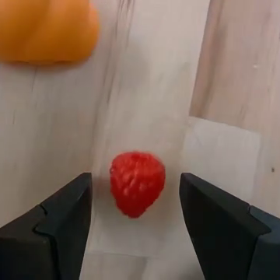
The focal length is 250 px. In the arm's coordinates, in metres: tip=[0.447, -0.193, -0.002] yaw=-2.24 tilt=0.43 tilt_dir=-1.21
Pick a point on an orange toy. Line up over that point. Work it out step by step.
Orange toy: pixel (34, 32)
Where the gripper would land: (140, 186)
Gap right in the picture ≈ -0.042 m
Gap up in the picture ≈ 0.056 m
Picture right, in the arm's axes = (cos(yaw), sin(yaw)) = (cos(-2.24), sin(-2.24)) = (-0.620, -0.784)
Picture up, in the arm's axes = (-sin(yaw), cos(yaw)) = (0.784, -0.620)
Move = gap right × picture right + gap up × picture up = -0.042 × (-0.620, -0.784) + 0.056 × (0.784, -0.620) = (0.070, -0.002) m
New position = tip + move = (0.447, -0.193) + (0.070, -0.002) = (0.517, -0.195) m
Distance to move = √(0.070² + (-0.002)²) = 0.070 m
Lined up already (within 0.02 m)? 0.070 ≥ 0.02, so no
